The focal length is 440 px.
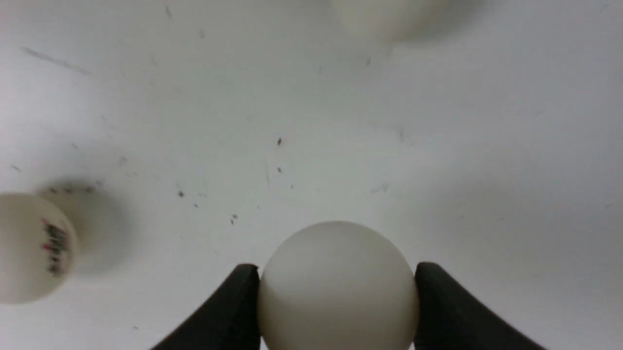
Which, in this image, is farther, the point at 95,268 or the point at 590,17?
the point at 95,268

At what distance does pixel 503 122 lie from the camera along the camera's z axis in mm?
176

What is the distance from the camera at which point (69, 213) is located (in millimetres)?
180

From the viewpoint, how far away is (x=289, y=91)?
0.17m

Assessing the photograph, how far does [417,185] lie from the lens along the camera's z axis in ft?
0.60

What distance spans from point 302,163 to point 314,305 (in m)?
0.08

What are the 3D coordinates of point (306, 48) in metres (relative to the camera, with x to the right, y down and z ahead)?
(-0.005, -0.050, 0.162)

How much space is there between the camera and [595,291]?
0.20 metres

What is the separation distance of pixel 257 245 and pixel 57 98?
0.10 metres

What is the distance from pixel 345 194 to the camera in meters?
0.18

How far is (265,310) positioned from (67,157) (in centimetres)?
11.5

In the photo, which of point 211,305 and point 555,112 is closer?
point 211,305

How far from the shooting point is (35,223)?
0.15 m

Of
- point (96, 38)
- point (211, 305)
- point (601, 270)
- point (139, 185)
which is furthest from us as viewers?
point (601, 270)

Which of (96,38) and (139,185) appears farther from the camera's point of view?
(139,185)

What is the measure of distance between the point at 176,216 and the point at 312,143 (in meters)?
0.06

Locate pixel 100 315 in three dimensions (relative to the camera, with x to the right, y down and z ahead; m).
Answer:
(-0.097, 0.058, 0.195)

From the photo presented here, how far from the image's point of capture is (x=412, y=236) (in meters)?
0.19

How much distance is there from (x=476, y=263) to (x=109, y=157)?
0.523 feet

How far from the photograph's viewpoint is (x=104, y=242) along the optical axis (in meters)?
0.18

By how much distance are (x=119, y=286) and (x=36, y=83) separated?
0.289ft

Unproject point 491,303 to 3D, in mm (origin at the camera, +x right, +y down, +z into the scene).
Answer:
(77, 55, 202)

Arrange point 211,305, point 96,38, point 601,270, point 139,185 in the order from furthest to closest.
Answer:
point 601,270, point 139,185, point 96,38, point 211,305
